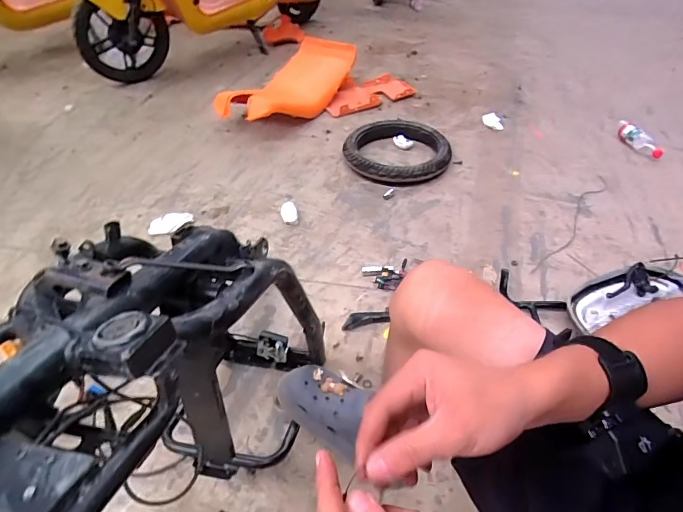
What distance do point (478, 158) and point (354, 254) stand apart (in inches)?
25.43

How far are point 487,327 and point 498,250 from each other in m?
0.77

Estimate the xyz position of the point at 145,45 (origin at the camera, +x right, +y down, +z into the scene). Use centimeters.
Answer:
(-81.1, -87.8, 184.7)

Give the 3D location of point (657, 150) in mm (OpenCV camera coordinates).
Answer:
(1130, -379, 1411)

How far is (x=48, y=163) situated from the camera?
142.5 centimetres

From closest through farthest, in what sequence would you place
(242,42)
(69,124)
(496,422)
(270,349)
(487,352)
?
(496,422), (487,352), (270,349), (69,124), (242,42)

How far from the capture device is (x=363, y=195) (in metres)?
1.29

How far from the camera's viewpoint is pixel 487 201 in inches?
49.76

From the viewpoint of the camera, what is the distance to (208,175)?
1404 millimetres

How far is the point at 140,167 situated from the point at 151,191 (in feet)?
0.49

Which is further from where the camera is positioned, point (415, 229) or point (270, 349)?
point (415, 229)

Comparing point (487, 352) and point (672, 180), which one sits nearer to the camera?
point (487, 352)

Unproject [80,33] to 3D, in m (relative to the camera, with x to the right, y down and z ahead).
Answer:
(-0.964, -0.829, 1.669)

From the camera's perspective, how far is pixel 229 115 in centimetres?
156.2

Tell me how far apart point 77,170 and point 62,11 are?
0.94m

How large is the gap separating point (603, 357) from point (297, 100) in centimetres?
185.6

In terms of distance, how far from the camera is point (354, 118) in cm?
166.9

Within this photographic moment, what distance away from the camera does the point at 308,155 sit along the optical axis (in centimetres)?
144.5

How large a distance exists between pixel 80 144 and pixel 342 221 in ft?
3.10

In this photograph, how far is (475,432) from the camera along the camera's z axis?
25.8 centimetres

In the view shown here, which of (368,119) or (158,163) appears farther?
(368,119)

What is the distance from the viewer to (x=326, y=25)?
2.55 meters

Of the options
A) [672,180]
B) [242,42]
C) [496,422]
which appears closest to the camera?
[496,422]
